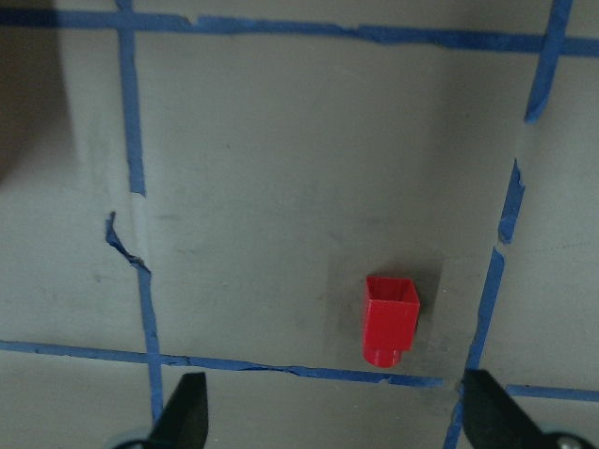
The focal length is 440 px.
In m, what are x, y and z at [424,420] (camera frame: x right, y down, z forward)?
(0.098, 0.154, 0.344)

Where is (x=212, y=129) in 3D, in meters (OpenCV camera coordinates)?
(-0.053, -0.058, 0.266)

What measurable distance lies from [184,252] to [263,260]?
0.179ft

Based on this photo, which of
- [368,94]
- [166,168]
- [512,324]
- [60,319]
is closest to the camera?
[368,94]

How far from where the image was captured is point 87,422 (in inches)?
14.49

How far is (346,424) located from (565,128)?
265 millimetres

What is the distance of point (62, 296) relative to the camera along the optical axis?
1.052 ft

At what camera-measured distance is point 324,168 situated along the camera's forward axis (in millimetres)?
271

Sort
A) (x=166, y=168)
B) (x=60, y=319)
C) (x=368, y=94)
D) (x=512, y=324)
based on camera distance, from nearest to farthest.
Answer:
(x=368, y=94), (x=166, y=168), (x=512, y=324), (x=60, y=319)

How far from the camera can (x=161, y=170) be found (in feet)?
0.914

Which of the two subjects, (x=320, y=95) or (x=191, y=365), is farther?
(x=191, y=365)

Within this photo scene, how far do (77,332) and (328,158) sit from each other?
9.12 inches

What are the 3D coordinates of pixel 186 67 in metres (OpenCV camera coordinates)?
(-0.065, -0.091, 0.253)

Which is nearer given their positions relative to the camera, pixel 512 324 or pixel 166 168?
pixel 166 168

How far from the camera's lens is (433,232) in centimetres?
28.2

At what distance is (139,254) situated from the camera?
0.994ft

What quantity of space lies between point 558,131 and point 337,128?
128mm

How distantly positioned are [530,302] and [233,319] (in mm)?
207

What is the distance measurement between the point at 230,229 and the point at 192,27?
4.84 inches

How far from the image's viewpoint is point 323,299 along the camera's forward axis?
1.008 feet

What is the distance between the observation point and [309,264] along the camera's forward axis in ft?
0.975

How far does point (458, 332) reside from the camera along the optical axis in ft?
1.019

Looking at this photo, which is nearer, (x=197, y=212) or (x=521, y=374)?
(x=197, y=212)
